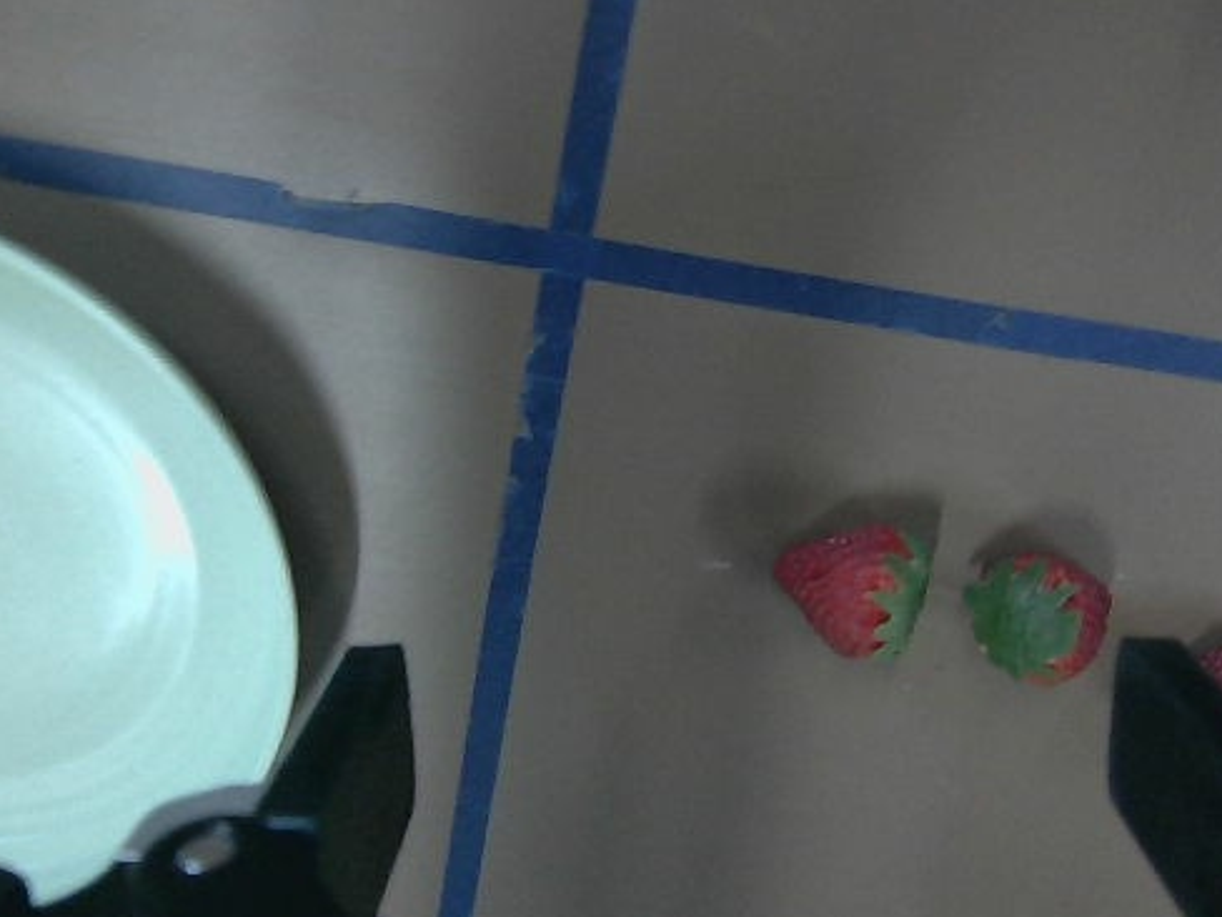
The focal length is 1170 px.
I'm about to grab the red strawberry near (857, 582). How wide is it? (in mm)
About 30 millimetres, judging by the image.
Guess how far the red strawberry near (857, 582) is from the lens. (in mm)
It's roughly 265 millimetres from the lens.
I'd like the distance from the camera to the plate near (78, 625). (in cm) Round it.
The camera is 29 centimetres from the plate near (78, 625).
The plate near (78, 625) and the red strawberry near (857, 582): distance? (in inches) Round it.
~7 inches
